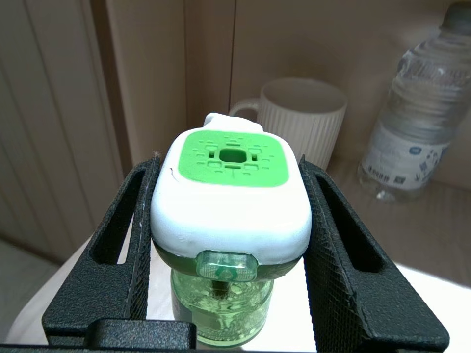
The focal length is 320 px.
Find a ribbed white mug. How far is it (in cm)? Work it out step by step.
Position in the image: (302, 118)
Endpoints: (247, 100), (339, 131)
Span in pixels = sqrt((339 - 247)^2 + (131 - 100)^2) = 97 px
Real span ≈ 10.5 cm
Depth = focal length * real span / span in pixels = 320 * 10.5 / 97 = 34.6 cm
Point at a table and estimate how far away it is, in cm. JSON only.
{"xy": [449, 313], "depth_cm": 25.6}
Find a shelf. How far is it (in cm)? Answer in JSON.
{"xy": [449, 220], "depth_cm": 33.6}
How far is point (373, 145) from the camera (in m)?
0.34
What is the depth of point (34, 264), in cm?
118.8
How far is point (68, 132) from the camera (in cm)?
69.0
